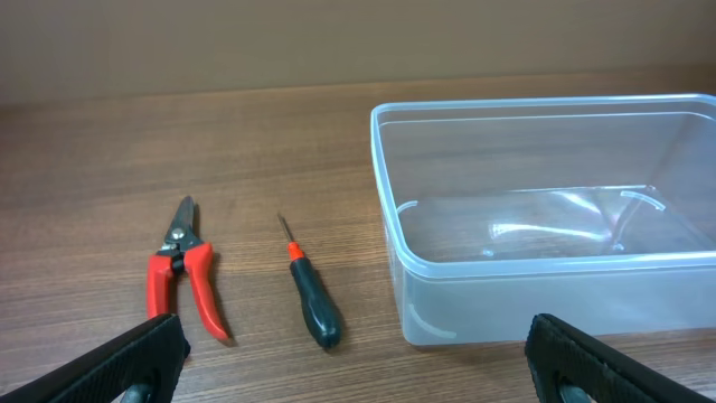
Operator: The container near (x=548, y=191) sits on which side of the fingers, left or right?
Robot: Right.
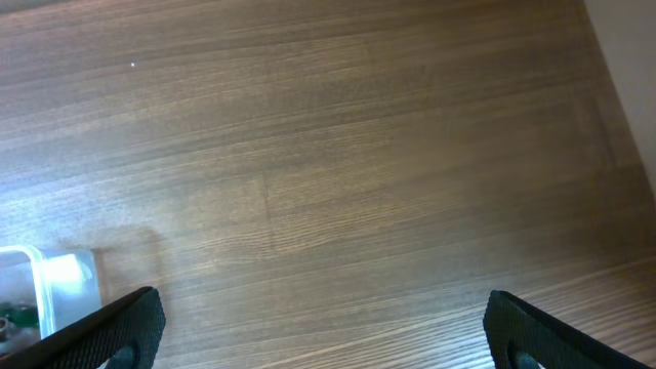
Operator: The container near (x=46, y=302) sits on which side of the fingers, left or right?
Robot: Left.
